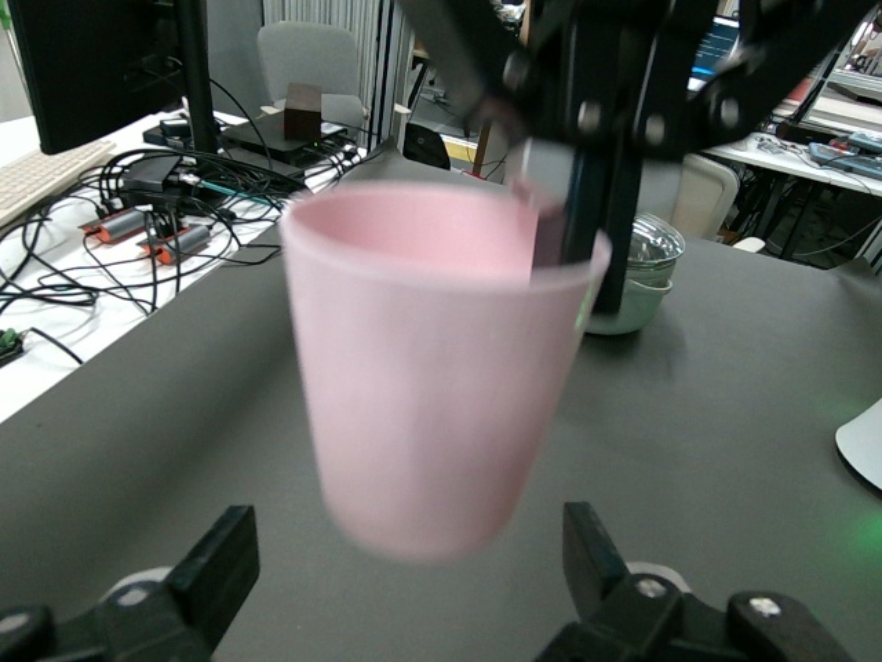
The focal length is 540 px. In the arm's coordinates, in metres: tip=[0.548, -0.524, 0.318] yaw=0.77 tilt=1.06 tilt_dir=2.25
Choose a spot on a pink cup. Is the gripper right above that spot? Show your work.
Pink cup: at (436, 345)
Where the gripper would land: below the picture
Offset right in the picture ≈ 0.000 m
Offset up in the picture ≈ 0.030 m
Picture right, in the arm's axes = (cos(yaw), sin(yaw)) = (cos(0.77), sin(0.77)) = (0.718, 0.696)
Picture up, in the arm's axes = (-sin(yaw), cos(yaw)) = (-0.696, 0.718)
Move = offset right · picture right + offset up · picture up = 0.000 · (0.718, 0.696) + 0.030 · (-0.696, 0.718) = (-0.021, 0.022) m
Goal = tip + move = (0.548, -0.524) + (-0.021, 0.022) = (0.527, -0.502) m
Length of the move = √((-0.021)² + 0.022²) = 0.030 m
Lined up (within 0.02 m)? 0.030 ≥ 0.02, so no
